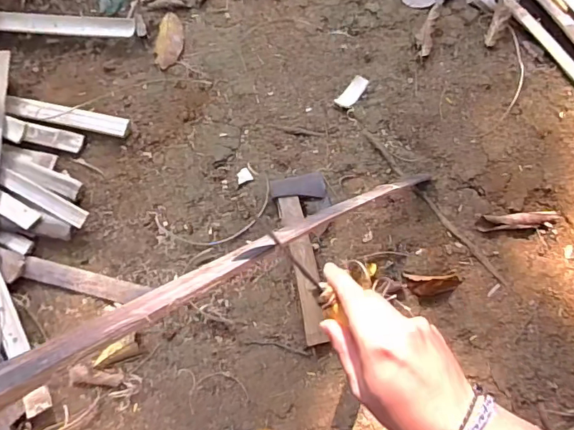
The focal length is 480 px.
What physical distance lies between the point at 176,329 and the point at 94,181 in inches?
11.77

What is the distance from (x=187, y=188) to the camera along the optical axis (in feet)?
2.753

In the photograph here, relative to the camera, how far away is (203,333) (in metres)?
0.753

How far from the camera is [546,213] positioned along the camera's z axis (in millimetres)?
725

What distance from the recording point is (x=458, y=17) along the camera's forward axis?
2.924ft

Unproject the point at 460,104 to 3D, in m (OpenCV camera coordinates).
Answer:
(0.315, -0.199, 0.822)

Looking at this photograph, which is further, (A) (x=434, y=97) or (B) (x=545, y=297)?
(A) (x=434, y=97)

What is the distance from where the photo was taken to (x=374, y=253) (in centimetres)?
75.2

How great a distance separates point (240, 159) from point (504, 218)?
449mm

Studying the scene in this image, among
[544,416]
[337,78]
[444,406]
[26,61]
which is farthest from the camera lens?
[26,61]

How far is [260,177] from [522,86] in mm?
499

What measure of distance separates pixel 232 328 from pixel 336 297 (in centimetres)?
40.9

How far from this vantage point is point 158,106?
0.900 m

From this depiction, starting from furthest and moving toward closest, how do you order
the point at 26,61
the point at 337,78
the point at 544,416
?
1. the point at 26,61
2. the point at 337,78
3. the point at 544,416

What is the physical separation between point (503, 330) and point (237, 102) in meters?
0.591

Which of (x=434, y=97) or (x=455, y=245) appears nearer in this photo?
(x=455, y=245)

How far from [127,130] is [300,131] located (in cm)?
30.2

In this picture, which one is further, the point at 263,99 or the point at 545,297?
the point at 263,99

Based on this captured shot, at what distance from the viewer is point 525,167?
29.57 inches

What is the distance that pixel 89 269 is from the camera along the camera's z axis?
81.6cm

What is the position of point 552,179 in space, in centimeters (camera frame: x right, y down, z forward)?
(44.0, -5.8, 73.7)

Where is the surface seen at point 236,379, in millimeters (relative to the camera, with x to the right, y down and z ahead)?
(-69, 239, 719)

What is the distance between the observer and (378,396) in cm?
33.3
